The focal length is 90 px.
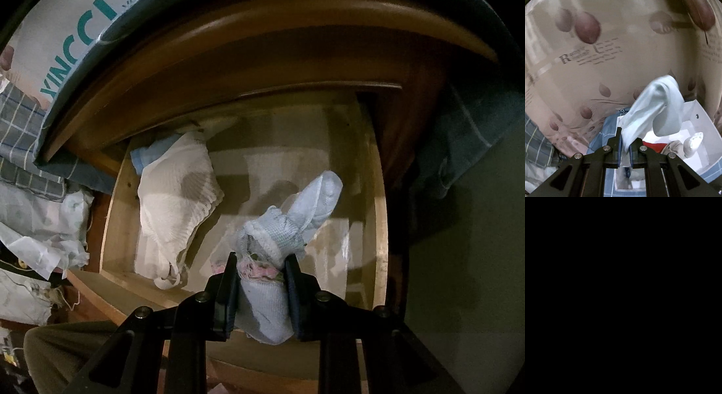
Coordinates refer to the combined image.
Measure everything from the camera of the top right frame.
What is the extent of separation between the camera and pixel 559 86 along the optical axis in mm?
339

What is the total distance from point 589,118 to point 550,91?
0.813ft

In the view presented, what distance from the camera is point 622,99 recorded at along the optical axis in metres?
0.448

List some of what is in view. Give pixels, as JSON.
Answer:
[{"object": "white box", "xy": [706, 121]}, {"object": "pale blue garment", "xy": [658, 112]}]

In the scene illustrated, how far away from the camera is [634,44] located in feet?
0.850

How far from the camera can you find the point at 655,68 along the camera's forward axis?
0.317 metres

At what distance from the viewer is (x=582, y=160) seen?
59mm

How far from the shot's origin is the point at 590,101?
43.0 cm

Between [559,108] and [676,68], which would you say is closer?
[676,68]

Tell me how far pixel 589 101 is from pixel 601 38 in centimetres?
29.2

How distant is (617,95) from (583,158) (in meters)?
0.376

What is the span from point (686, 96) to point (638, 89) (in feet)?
0.910

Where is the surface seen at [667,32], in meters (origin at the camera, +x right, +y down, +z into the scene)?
(0.132, -0.207, 0.209)

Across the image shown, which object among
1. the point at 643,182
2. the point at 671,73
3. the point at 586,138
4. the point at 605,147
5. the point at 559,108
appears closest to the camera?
the point at 605,147

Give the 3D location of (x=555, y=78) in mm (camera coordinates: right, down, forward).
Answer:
(-288, -91, 314)

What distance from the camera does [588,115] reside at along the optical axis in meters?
0.456

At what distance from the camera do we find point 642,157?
6.6 cm

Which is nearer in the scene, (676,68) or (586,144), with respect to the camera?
(676,68)
